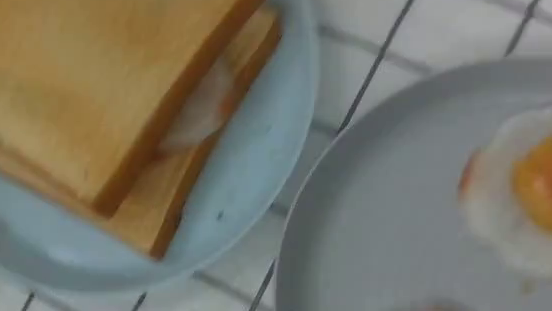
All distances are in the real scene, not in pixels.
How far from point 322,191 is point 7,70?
147 millimetres

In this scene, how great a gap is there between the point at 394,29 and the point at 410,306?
123 millimetres

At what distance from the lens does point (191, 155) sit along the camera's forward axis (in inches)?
15.50

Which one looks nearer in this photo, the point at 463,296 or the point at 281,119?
the point at 463,296

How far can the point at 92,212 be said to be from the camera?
15.41 inches

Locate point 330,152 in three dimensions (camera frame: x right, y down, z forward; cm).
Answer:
(2.2, -0.1, 38.4)

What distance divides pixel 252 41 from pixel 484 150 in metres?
0.11

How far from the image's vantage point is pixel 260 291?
389mm

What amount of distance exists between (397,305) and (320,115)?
91 mm

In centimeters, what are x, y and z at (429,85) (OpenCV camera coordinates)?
(6.3, -2.8, 39.0)

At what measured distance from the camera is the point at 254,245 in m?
0.40

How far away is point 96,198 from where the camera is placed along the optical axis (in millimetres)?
361

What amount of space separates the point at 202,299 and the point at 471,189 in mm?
121

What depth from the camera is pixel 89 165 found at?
1.204 ft

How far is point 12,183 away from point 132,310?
0.285 ft

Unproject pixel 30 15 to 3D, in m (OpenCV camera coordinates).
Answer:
(-0.108, -0.062, 0.398)

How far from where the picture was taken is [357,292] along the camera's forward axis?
38.0 centimetres

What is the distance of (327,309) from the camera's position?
379mm

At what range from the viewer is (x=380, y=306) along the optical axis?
1.236 feet
